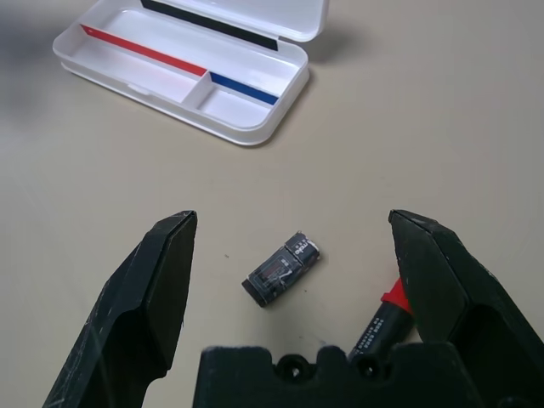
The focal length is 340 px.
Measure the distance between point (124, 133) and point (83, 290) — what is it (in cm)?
11.1

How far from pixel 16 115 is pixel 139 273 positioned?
0.26 meters

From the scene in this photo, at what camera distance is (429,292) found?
9.1cm

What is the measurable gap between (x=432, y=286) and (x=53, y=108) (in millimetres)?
286

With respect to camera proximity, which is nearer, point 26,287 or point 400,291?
point 400,291

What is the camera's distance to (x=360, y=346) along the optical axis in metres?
0.16

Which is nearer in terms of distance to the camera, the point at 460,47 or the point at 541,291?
the point at 541,291

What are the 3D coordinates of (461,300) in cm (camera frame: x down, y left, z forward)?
(2.3, -4.5, 7.6)

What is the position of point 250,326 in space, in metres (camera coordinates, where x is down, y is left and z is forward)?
(0.066, 0.009, 0.177)

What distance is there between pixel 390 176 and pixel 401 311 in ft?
0.27

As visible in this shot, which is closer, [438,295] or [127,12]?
[438,295]

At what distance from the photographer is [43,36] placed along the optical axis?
29.7 centimetres

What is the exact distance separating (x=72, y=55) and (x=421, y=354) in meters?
0.33

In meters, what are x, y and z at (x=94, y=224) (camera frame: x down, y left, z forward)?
(0.014, 0.108, 0.210)

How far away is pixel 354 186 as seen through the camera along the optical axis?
0.21 meters

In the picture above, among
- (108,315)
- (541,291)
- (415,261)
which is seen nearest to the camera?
(108,315)

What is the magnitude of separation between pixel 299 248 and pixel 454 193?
0.10 meters

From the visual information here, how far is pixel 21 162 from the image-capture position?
0.779 ft

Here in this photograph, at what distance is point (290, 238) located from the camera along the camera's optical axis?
0.20 metres

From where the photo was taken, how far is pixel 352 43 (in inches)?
10.30

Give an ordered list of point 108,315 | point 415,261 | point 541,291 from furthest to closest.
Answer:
1. point 541,291
2. point 415,261
3. point 108,315

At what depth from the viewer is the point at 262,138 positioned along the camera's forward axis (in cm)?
22.9

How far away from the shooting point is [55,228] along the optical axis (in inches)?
8.31
